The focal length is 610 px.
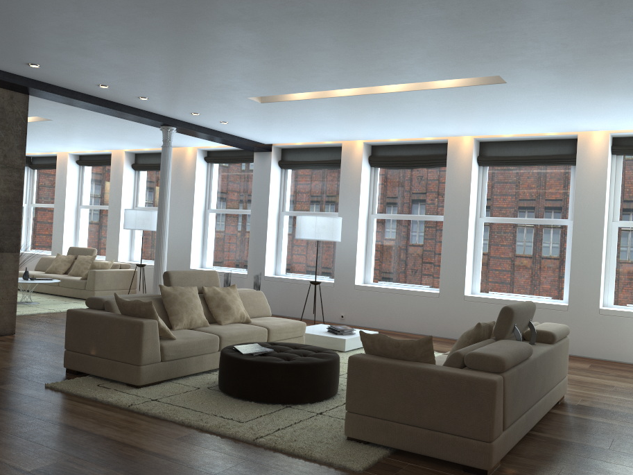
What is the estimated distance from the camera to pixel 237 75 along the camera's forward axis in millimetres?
6369

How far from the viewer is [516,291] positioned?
897 centimetres

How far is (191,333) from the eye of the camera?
19.3 feet

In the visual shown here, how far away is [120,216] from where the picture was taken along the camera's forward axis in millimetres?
13023

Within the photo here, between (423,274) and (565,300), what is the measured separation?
7.07 feet

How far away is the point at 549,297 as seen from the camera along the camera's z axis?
8.73 meters

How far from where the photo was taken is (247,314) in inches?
272

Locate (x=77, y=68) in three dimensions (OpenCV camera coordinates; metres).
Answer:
(-2.50, -1.76, 6.50)

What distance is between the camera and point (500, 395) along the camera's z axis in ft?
12.1

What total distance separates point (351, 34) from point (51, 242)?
12.0 m

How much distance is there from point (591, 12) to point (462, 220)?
5139mm

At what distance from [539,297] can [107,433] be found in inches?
258

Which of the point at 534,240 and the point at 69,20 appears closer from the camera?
the point at 69,20

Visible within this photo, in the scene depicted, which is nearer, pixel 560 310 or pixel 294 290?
pixel 560 310

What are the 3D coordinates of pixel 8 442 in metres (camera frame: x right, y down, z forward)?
(-1.88, 1.26, 3.79)

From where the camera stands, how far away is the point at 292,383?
4.90 metres

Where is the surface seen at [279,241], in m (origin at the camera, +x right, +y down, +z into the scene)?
(-0.67, 0.08, 11.24)

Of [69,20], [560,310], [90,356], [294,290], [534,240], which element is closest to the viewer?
[69,20]

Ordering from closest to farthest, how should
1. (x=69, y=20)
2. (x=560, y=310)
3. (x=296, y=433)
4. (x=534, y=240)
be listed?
(x=296, y=433), (x=69, y=20), (x=560, y=310), (x=534, y=240)

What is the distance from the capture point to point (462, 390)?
369cm

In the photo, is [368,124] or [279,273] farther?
[279,273]

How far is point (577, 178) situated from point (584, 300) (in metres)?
1.65

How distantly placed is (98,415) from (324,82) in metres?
3.86
